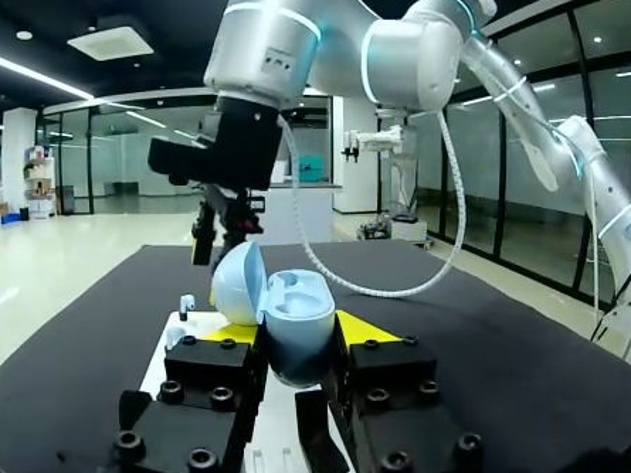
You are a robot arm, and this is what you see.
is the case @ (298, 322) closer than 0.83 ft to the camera yes
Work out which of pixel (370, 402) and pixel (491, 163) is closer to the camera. pixel (370, 402)
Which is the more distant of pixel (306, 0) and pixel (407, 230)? pixel (407, 230)
